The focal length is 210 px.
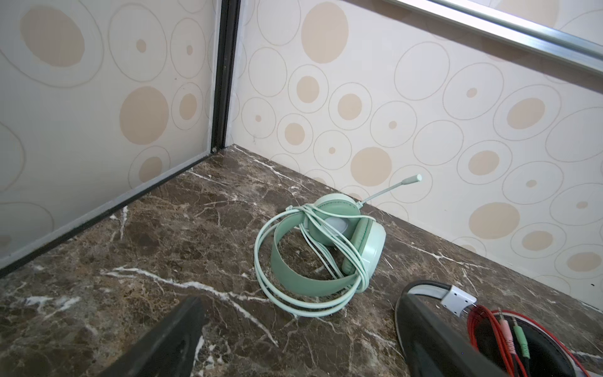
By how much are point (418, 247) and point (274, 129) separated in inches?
18.38

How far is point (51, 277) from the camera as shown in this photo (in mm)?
245

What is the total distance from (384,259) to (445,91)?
1.181 ft

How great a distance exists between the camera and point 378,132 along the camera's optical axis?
52.6 centimetres

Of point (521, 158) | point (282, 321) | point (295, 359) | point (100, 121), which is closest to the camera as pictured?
point (295, 359)

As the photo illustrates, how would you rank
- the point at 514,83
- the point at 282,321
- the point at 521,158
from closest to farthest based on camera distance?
1. the point at 282,321
2. the point at 514,83
3. the point at 521,158

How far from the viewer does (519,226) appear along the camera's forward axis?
528 millimetres

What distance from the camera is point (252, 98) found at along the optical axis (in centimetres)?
57.4

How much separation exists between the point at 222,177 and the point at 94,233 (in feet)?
0.777

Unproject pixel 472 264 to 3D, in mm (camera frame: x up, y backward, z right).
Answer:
(-179, -529, 435)

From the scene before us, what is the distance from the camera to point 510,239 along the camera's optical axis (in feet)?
1.795

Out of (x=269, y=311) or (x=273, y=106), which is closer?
(x=269, y=311)

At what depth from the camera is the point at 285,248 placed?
38.4 centimetres

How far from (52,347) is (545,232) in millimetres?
903

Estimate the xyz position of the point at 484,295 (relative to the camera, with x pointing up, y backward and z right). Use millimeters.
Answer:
(-215, -454, 401)

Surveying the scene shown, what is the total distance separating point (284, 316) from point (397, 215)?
44.3cm

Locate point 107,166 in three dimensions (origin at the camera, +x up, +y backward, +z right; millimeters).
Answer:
(35, -366, -332)

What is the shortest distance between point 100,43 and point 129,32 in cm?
4.9

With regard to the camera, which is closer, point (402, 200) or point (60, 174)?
point (60, 174)

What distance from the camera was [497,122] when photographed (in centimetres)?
45.1

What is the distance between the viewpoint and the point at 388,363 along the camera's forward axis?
0.285 metres

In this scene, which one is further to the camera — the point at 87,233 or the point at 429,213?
the point at 429,213

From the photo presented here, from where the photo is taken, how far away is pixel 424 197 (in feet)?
1.848
